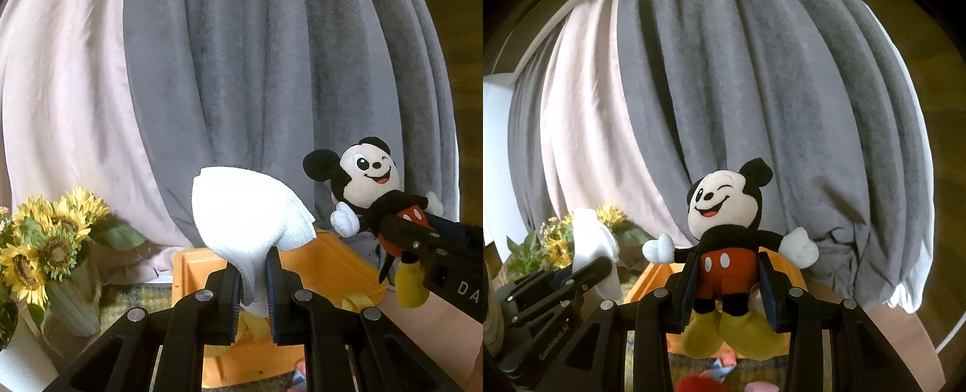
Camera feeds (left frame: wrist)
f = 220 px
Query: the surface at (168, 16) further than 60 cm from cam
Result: no
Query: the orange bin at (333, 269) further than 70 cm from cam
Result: no
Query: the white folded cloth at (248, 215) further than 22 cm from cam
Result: no
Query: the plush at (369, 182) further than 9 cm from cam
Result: yes
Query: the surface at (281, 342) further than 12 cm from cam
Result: no
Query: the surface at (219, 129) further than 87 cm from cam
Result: no
